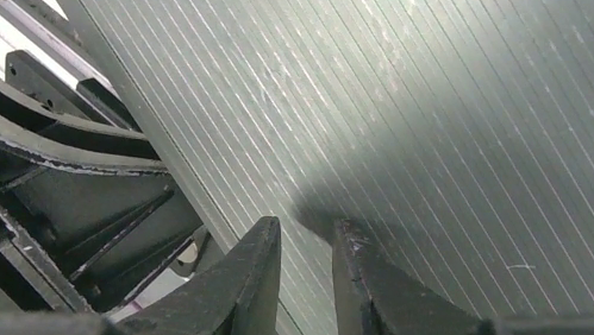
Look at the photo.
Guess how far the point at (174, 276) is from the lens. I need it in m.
0.38 metres
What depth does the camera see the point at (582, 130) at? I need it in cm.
10 centimetres
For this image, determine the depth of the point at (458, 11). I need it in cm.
11 centimetres
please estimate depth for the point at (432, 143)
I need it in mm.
122 millimetres
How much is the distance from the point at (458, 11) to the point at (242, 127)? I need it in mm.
73 millimetres
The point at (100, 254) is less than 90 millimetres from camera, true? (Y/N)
N
